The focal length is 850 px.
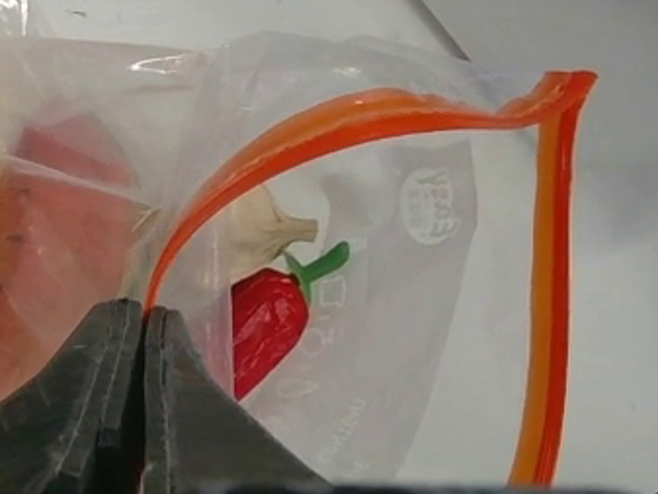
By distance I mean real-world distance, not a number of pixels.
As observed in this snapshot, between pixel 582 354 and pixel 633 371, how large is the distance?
4.9cm

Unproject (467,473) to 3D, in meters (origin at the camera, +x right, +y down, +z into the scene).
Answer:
(0.063, 0.107, 0.422)

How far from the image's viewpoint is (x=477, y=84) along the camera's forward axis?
471 millimetres

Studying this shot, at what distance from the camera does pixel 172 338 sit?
0.402 feet

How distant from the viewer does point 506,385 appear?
17.84 inches

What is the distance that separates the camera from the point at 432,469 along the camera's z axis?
0.406 meters

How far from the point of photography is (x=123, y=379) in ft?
0.359

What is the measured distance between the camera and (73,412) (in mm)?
91

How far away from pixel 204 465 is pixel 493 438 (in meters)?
0.376

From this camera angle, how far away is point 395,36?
1.467 ft

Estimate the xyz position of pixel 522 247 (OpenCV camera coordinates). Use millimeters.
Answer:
(101, 0, 483)

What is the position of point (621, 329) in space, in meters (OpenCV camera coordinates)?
(0.166, 0.047, 0.533)

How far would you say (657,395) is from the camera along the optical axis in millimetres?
544

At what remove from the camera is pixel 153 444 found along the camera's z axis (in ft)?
0.283
